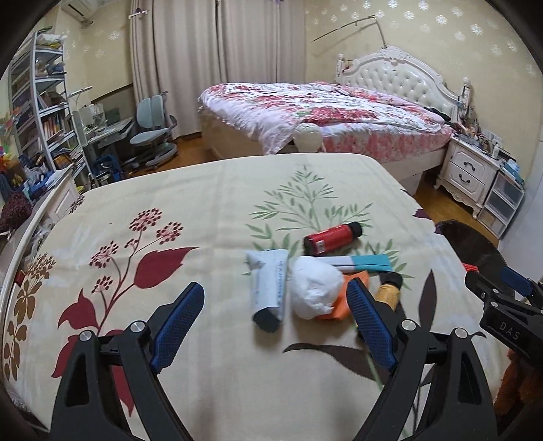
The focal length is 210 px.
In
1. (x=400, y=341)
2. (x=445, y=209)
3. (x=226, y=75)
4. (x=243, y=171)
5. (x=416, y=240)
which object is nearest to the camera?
(x=400, y=341)

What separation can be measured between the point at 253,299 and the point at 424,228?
0.853 ft

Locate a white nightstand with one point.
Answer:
(468, 169)

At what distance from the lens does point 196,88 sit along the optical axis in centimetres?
212.3

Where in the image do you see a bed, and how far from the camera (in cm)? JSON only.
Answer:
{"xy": [322, 115], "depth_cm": 67.5}

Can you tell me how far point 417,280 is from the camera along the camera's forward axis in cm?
18.7

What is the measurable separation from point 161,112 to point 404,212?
8.111 feet

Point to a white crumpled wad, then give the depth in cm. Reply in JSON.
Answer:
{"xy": [314, 288], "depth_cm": 14.5}

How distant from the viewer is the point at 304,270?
6.33 inches

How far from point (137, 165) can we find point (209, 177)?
2.201 meters

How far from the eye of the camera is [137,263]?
0.213 m

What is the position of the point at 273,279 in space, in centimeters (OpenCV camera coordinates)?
(0.0, 4.2, 16.8)

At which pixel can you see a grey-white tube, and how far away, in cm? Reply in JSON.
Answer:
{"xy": [268, 288], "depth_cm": 15.7}

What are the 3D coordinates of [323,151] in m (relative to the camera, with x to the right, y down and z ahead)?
(0.171, -0.259, 0.651)

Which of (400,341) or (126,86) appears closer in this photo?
(400,341)

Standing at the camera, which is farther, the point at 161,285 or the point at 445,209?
the point at 445,209

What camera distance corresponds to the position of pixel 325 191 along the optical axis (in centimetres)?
31.2

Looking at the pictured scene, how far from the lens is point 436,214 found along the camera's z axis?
4.081 ft

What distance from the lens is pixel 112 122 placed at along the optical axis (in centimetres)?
180.5

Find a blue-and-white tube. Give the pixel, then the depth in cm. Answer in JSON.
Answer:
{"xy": [359, 261], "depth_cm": 20.0}

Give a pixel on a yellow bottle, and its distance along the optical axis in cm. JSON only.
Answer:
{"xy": [389, 294], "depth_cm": 15.5}

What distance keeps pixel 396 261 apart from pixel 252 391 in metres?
0.201

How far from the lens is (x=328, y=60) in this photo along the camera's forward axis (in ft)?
7.665
